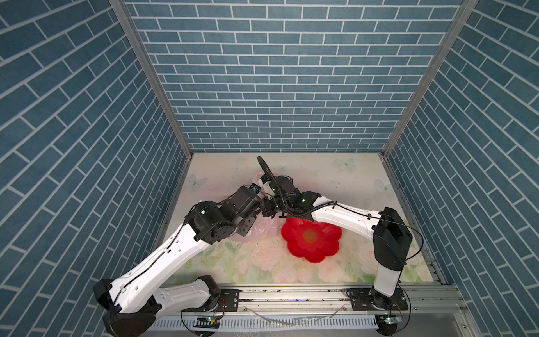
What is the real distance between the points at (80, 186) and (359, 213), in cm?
76.5
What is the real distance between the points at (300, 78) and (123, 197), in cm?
84.3
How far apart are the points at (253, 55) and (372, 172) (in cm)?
86.1
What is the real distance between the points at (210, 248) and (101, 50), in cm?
79.2
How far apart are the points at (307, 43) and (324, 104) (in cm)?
29.3
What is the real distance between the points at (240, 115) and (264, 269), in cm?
73.7
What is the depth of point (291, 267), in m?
0.83
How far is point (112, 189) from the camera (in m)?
0.69
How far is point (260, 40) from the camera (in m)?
0.81
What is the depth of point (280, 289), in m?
0.79
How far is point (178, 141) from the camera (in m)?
1.16
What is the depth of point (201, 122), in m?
1.11
